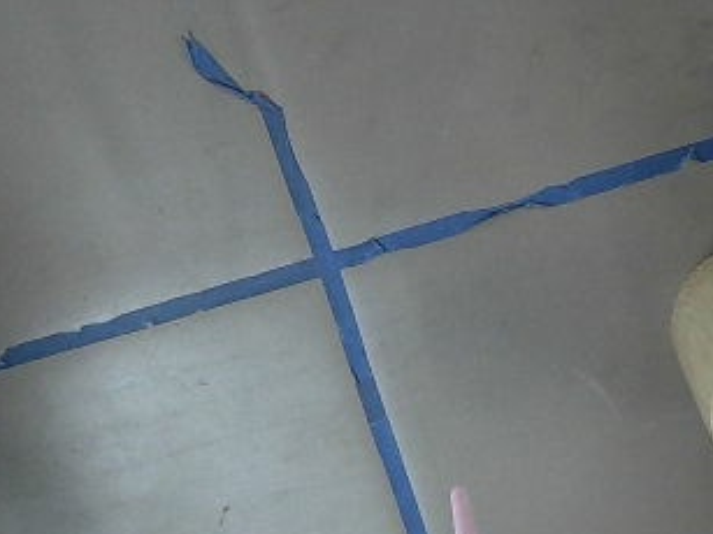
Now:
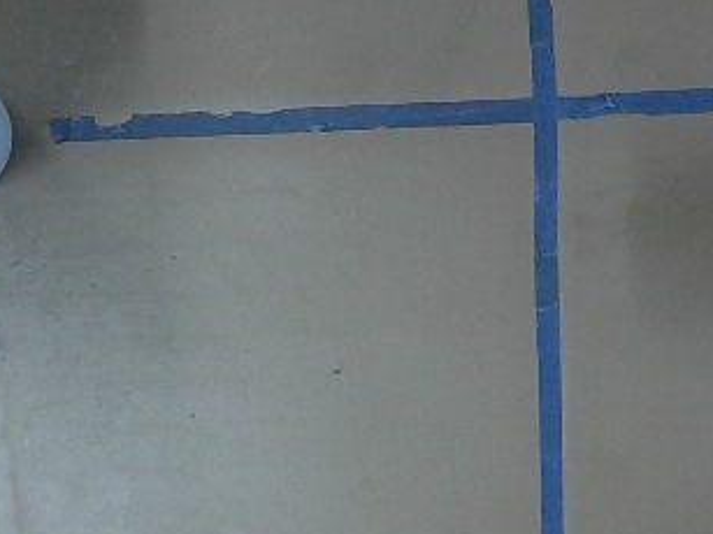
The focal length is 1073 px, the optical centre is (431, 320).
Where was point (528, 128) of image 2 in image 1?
[318, 283]
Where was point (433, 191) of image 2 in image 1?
[257, 351]
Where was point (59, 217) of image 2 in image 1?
out of view
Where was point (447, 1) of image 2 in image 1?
[220, 197]
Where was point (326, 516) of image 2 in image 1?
out of view
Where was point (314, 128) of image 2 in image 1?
[148, 324]
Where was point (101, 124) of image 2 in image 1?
out of view
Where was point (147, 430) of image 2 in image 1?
out of view
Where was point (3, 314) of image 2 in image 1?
out of view
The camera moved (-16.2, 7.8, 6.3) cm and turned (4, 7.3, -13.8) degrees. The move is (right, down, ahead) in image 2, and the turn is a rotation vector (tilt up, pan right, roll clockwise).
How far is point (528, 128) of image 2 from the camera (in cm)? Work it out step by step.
Match in image 1: (318, 283)
Lens distortion: small
With the camera's turn undone = (318, 283) rotated by (-4, -7.3, 13.8) degrees = (182, 314)
Parallax in x = 182 - 528 = -346 px
Pixels from centre = 182 - 431 = -249 px
Depth = (focal length · move right - pixels from centre · move ahead) / parallax = (1073 · (-16.2) - (-249) · 6.3) / (-346) = (-17382.6 - (-1568.7)) / (-346) = -15813.9 / (-346) = 45.7 cm
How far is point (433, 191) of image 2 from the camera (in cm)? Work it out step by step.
Match in image 1: (257, 351)
Lens distortion: small
With the camera's turn undone = (257, 351) rotated by (-4, -7.3, 13.8) degrees = (102, 367)
Parallax in x = 102 - 433 = -331 px
Pixels from centre = 102 - 431 = -329 px
Depth = (focal length · move right - pixels from centre · move ahead) / parallax = (1073 · (-16.2) - (-329) · 6.3) / (-331) = (-17382.6 - (-2072.7)) / (-331) = -15309.9 / (-331) = 46.3 cm
